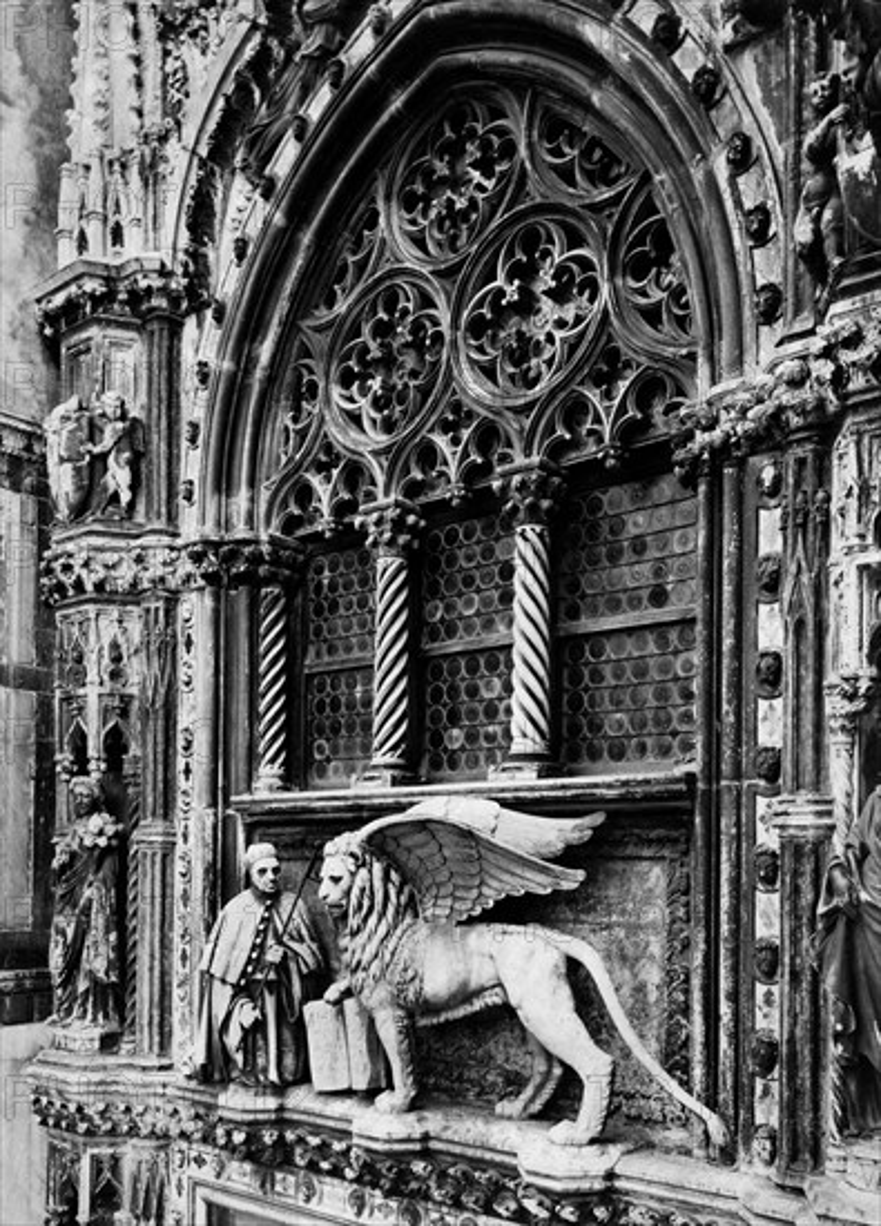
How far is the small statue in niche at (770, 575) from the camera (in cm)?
701.2
